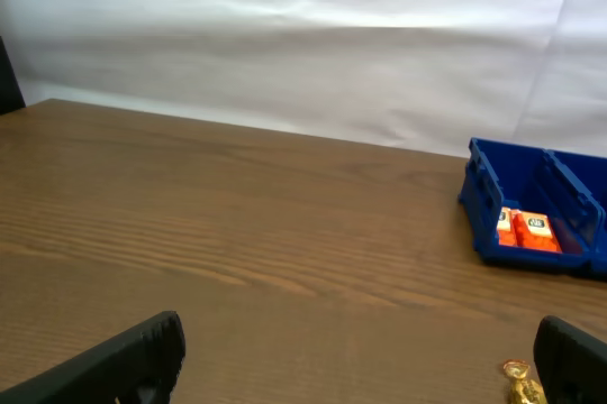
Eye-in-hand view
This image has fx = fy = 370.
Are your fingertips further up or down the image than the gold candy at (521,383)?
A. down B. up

B. up

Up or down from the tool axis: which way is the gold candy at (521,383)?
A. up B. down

B. down

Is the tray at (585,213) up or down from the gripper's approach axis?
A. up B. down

B. down

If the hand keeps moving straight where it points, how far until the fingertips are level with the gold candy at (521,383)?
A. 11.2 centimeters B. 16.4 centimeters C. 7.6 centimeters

A. 11.2 centimeters

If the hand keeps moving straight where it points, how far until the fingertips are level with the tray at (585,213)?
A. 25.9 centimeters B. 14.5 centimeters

A. 25.9 centimeters

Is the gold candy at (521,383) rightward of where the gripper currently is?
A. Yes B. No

A. Yes

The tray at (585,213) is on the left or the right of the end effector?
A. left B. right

B. right

